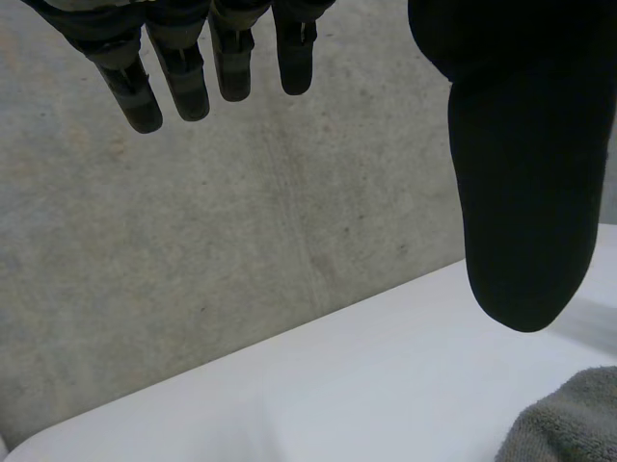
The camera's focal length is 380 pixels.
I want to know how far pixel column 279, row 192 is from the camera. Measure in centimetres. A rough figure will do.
70 cm.

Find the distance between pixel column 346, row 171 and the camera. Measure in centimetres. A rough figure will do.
74 cm.

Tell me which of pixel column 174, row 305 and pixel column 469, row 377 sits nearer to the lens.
Pixel column 469, row 377.

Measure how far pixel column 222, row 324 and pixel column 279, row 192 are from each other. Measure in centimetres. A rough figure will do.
27 cm.

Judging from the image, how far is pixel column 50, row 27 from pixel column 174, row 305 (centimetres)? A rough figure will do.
47 cm.

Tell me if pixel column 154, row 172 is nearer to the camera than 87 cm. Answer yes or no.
Yes.

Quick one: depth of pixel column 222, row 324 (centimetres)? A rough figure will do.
70 cm.

